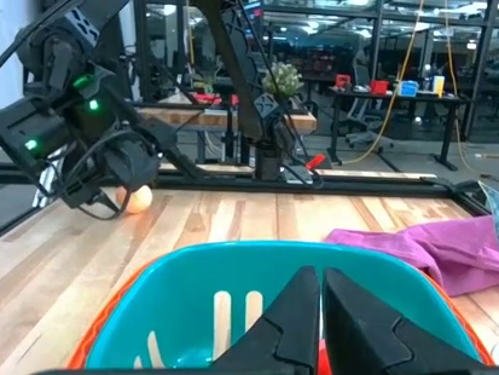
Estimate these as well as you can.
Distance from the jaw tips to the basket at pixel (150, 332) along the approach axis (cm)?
14.5 cm
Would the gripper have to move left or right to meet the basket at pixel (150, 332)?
left
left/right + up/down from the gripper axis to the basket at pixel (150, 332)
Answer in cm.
left by 11.4 cm, down by 12.4 cm
